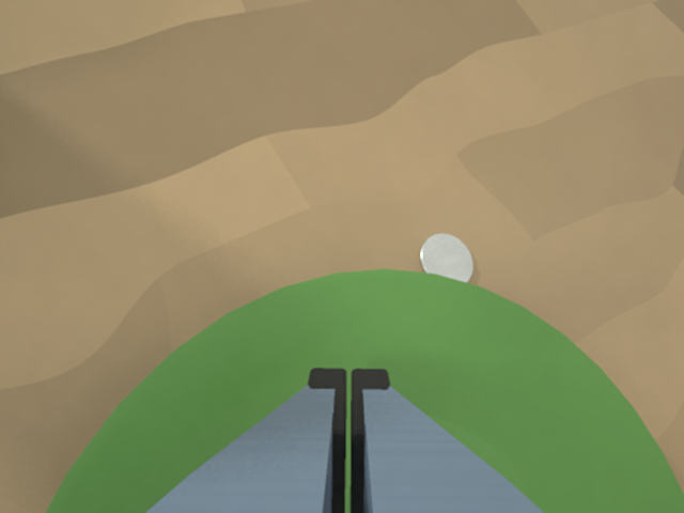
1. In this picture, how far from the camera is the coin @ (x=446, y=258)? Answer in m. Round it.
I'd say 0.18 m.
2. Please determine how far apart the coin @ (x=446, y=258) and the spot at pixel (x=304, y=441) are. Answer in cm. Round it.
Roughly 12 cm.
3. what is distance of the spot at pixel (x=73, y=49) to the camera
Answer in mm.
It's 165 mm away.
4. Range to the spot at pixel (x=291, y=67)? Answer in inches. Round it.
I'd say 8 in.
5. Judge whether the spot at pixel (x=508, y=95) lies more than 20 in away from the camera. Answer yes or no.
No.
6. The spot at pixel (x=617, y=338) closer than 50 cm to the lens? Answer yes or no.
Yes.
